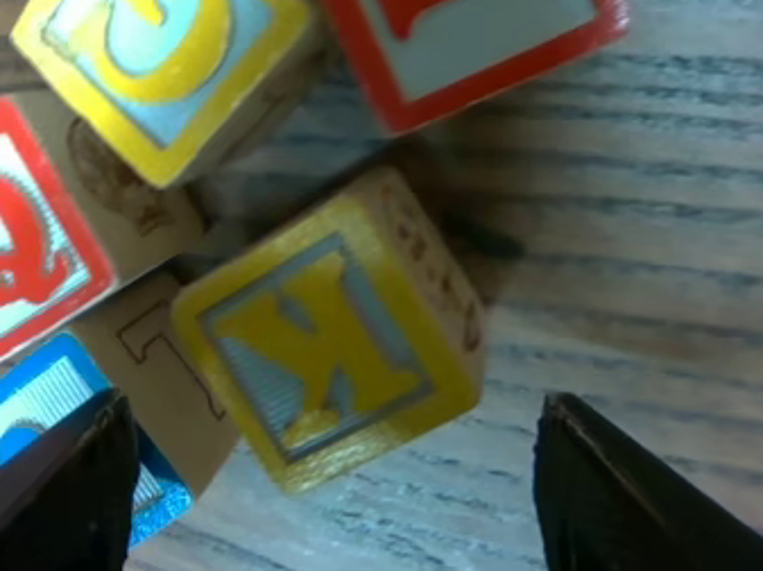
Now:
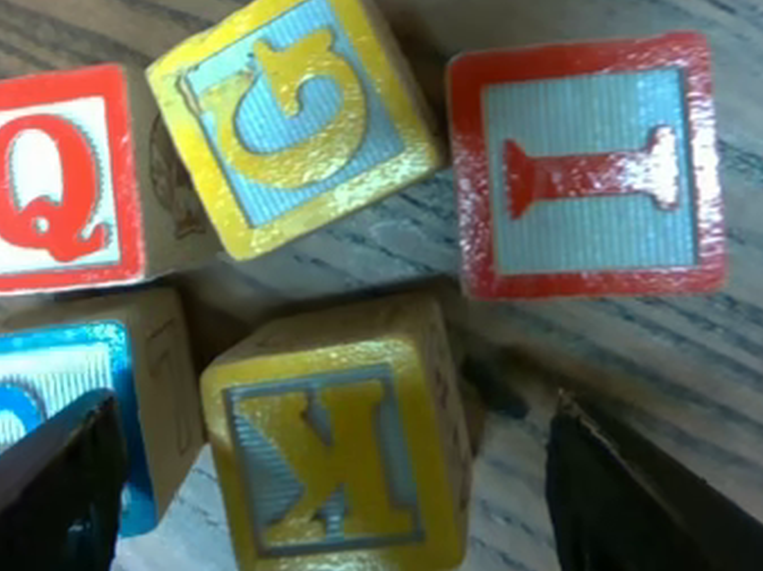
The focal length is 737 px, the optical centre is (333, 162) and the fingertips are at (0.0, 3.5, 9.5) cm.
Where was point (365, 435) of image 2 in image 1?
[343, 310]
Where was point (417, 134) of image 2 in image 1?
out of view
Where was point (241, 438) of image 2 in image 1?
[230, 357]
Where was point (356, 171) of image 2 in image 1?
[240, 53]
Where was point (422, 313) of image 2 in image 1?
[372, 179]
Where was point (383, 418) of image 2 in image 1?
[353, 286]
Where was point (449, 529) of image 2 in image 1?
[457, 371]
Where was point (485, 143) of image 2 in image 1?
out of view
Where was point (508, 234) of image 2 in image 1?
[402, 58]
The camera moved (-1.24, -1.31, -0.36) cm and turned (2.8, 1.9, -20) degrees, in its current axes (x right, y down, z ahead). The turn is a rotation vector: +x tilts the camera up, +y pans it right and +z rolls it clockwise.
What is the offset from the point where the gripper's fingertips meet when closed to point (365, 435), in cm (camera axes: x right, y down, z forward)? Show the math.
Same point in image 1: (343, 310)
Lens distortion: small
With the camera's turn undone = (343, 310) rotated by (-2.8, -1.9, 20) degrees = (261, 338)
Parallax in x = 261 − 365 = -104 px
Pixels from centre = 261 − 333 = -72 px
Depth = (focal length × move right − pixels from centre × move ahead) ÷ parallax = (737 × (-1.24) − (-72) × (-0.36)) ÷ (-104) = (-913.88 − 25.92) ÷ (-104) = -939.8 ÷ (-104) = 9.0 cm
Right of the camera = (x − centre x) × depth ÷ focal length = (365 − 333) × 9.0 ÷ 737 = 0.4 cm
Down from the camera = (y − centre y) × depth ÷ focal length = (435 − 162) × 9.0 ÷ 737 = 3.3 cm
From the fingertips = (right, down, depth) − fingertips = (0.4, 3.3, 9.0) − (0.0, 3.5, 9.5) = (0.4, -0.2, -0.5) cm
Between the fingers? yes
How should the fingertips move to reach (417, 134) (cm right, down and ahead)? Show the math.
Same point in image 1: out of view, so can't triangulate
Depth ≈ 8.7 cm
Right of the camera = (x − centre x) × depth ÷ focal length = (417 − 333) × 8.7 ÷ 737 = 1.0 cm
Down from the camera = (y − centre y) × depth ÷ focal length = (134 − 162) × 8.7 ÷ 737 = -0.3 cm
From the fingertips = (right, down, depth) − fingertips = (1.0, -0.3, 8.7) − (0.0, 3.5, 9.5) = (1.0, -3.8, -0.8) cm
Between the fingers? no
